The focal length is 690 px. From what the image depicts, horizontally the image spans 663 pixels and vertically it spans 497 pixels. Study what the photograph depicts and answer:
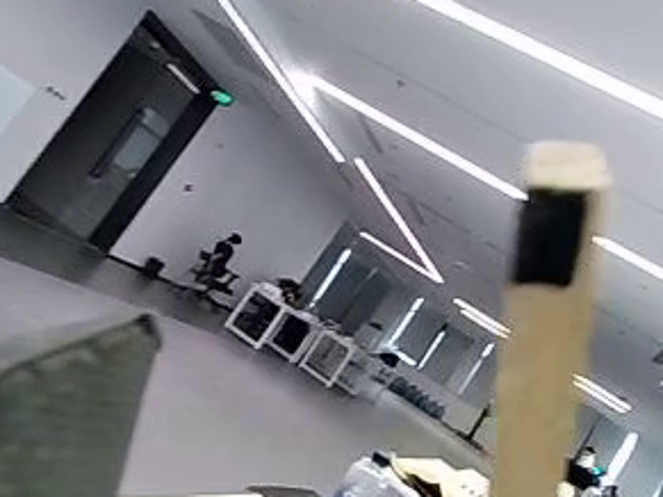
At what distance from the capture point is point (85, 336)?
0.081 metres

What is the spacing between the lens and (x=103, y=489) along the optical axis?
0.265ft

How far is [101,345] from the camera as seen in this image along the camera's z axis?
0.270ft

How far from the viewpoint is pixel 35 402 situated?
0.069 meters

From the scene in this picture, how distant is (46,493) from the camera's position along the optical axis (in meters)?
0.070

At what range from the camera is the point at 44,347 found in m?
0.074
